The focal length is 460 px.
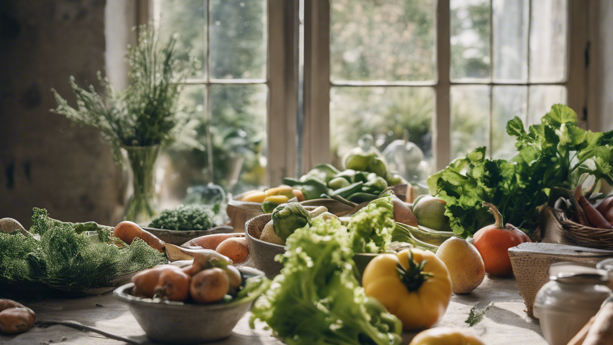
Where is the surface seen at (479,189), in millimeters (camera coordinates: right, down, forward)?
(457, 45, 1212)

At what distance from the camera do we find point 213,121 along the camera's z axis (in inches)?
81.4

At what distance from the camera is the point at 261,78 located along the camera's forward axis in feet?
6.79

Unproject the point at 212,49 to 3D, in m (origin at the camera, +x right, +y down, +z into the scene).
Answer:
(-0.42, -0.55, 2.04)

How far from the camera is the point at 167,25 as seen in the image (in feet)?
6.71

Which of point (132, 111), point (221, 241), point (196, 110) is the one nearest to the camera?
point (221, 241)

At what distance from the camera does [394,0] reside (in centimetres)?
204

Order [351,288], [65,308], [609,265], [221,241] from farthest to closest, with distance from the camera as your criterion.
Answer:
[221,241] > [65,308] > [609,265] > [351,288]

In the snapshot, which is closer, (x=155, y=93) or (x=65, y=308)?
(x=65, y=308)

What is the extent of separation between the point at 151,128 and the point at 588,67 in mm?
1905

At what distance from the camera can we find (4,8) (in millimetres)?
1769

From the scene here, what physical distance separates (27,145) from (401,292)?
1.71 metres

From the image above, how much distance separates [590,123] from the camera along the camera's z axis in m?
2.05

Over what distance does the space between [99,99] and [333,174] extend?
3.06 ft

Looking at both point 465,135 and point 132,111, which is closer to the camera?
point 132,111

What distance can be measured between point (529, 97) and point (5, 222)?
6.74 ft

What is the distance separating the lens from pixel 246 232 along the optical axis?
3.16 feet

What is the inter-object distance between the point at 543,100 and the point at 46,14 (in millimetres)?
2148

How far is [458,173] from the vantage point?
1205 mm

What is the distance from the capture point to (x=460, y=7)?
2.04 m

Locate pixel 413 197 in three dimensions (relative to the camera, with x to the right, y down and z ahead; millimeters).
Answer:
(373, 87, 1605)

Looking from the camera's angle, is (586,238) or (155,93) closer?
(586,238)

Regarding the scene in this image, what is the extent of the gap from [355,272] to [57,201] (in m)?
1.54
